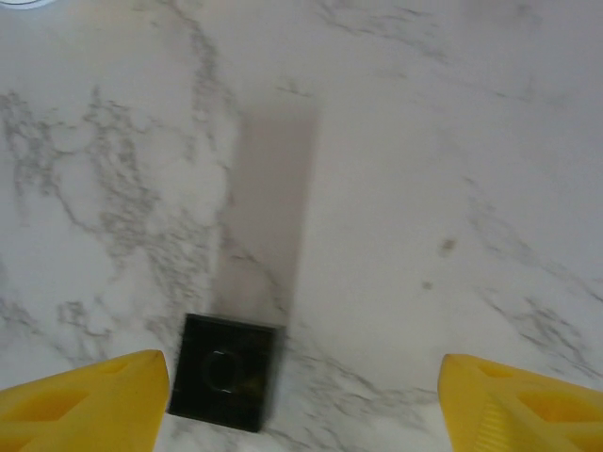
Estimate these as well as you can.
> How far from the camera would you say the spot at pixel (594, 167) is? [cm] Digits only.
13.4
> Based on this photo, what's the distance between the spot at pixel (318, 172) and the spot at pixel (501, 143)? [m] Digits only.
0.071
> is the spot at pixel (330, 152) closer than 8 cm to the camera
no
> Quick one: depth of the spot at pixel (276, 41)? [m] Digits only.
0.167
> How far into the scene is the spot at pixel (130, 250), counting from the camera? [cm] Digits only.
15.6
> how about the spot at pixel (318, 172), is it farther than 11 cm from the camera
yes
